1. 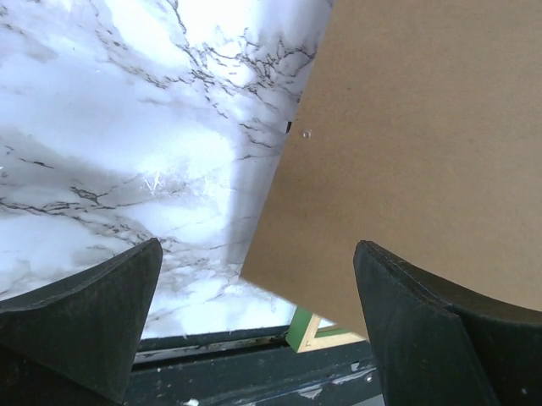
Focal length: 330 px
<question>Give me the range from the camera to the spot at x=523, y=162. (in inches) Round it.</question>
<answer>6 inches</answer>
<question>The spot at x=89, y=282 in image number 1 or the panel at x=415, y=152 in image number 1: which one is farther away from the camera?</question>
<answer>the panel at x=415, y=152 in image number 1</answer>
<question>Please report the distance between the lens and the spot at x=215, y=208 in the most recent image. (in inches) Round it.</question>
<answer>9 inches</answer>
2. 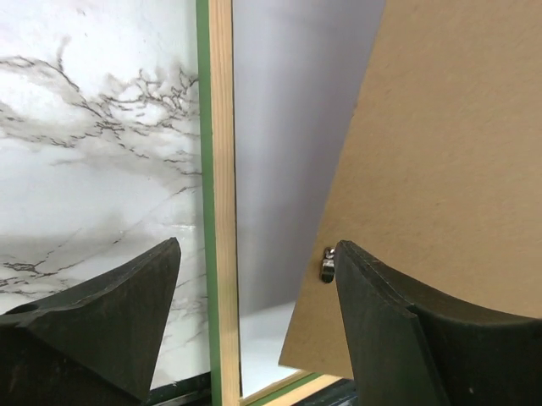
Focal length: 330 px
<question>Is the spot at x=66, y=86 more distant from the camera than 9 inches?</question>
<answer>no</answer>
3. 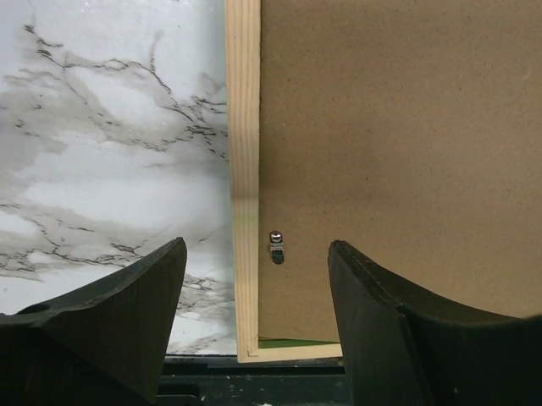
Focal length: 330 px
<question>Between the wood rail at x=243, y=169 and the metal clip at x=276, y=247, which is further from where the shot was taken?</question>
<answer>the metal clip</answer>
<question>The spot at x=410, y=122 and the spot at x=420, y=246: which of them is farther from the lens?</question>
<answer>the spot at x=420, y=246</answer>
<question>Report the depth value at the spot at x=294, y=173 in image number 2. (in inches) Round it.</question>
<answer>11 inches</answer>
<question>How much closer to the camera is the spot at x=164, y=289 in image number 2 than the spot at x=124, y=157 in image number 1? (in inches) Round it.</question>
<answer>2 inches</answer>
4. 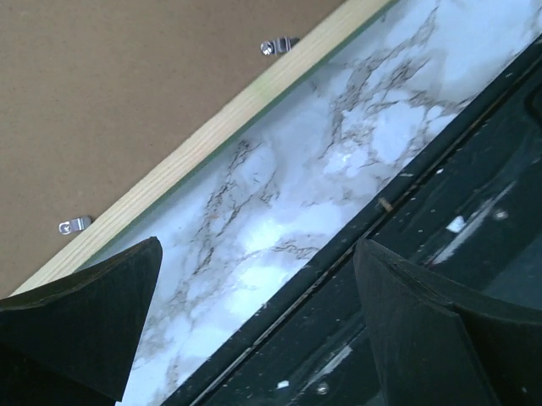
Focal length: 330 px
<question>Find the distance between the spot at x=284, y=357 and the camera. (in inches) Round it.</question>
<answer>13 inches</answer>
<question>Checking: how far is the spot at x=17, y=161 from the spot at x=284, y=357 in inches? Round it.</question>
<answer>11 inches</answer>
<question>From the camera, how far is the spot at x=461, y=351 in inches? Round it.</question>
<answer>3 inches</answer>
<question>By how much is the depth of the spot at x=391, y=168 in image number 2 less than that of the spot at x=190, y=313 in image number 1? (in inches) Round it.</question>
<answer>3 inches</answer>
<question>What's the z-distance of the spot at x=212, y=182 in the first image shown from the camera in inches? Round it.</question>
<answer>9 inches</answer>
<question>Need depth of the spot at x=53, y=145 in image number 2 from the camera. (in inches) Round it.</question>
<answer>7 inches</answer>
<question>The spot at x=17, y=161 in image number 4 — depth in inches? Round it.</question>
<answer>10 inches</answer>
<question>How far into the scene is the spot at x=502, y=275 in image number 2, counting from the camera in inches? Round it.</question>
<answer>7 inches</answer>
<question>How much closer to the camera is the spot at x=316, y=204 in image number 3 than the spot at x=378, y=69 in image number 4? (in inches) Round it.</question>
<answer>3 inches</answer>
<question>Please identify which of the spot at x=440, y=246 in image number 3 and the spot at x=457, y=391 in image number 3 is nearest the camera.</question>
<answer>the spot at x=457, y=391 in image number 3</answer>
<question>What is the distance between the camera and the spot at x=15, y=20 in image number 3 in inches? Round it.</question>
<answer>6 inches</answer>
